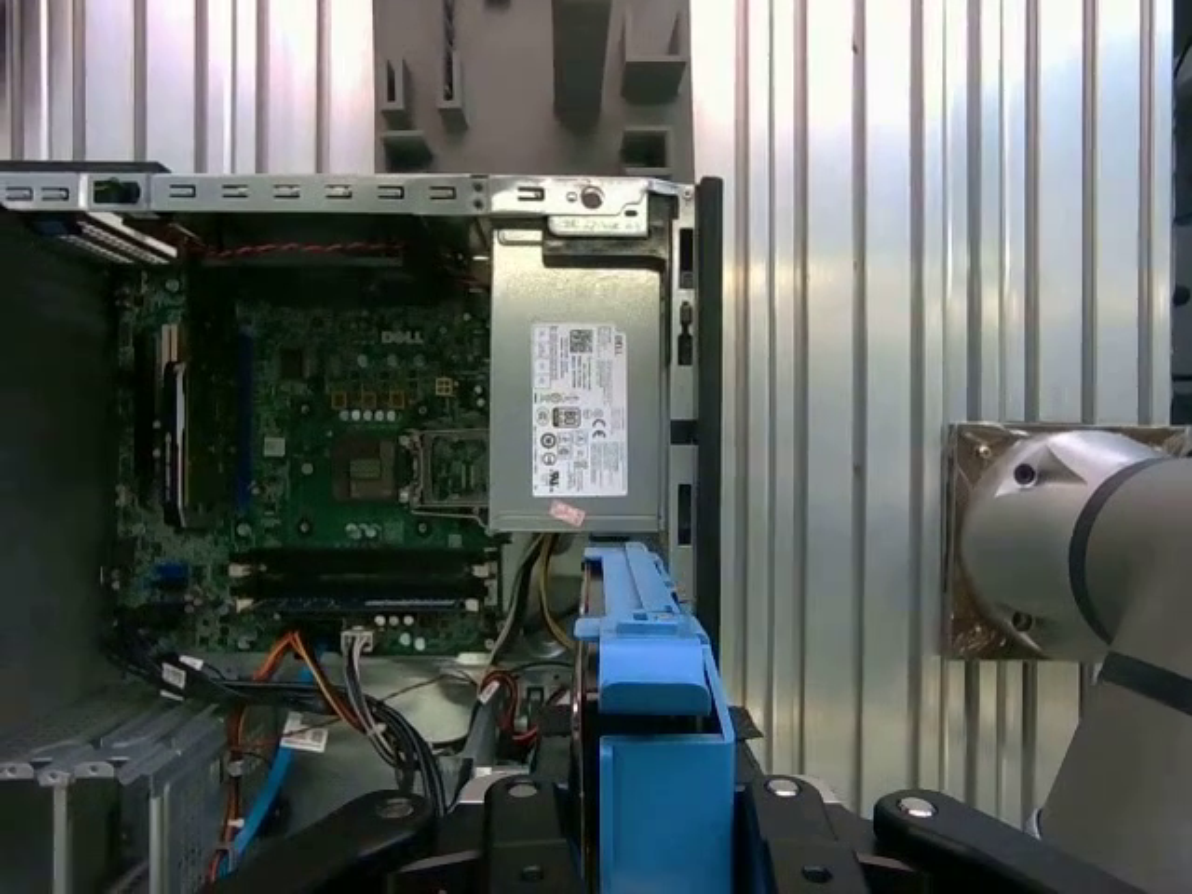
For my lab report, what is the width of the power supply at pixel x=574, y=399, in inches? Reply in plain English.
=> Maybe 3.1 in.
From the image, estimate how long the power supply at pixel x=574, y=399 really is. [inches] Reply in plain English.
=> It comes to about 4.6 in.
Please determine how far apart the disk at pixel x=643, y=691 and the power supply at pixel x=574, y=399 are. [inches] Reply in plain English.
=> Roughly 8.8 in in a straight line.
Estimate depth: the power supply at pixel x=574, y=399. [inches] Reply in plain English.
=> About 13.1 in from the camera.
